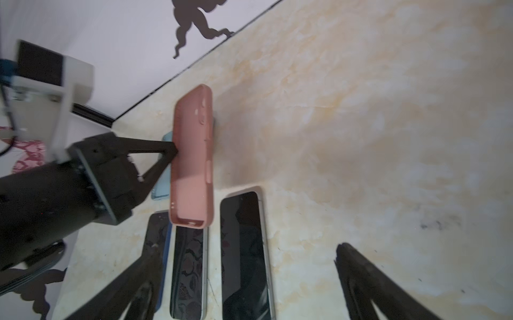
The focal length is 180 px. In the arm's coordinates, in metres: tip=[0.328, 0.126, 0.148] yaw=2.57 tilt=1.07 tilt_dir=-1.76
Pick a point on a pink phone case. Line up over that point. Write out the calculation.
Pink phone case: pixel (191, 195)
Where the gripper would land: (317, 252)
Gap right in the picture: about -0.111 m
Gap up in the picture: about 0.057 m
Picture right, in the arm's axes = (cos(yaw), sin(yaw)) = (cos(2.57), sin(2.57)) = (-0.841, 0.541)
Picture up, in the arm's axes = (-sin(yaw), cos(yaw)) = (-0.541, -0.841)
Move = gap right * picture right + gap up * picture up = -0.111 * (-0.841, 0.541) + 0.057 * (-0.541, -0.841) = (0.063, -0.108) m
Goal = tip + move = (0.328, 0.126) + (0.063, -0.108) = (0.391, 0.018) m
Length of the move = sqrt(0.063^2 + (-0.108)^2) = 0.125 m
Lined up before the move (within 0.02 m)? 0.125 >= 0.02, so no
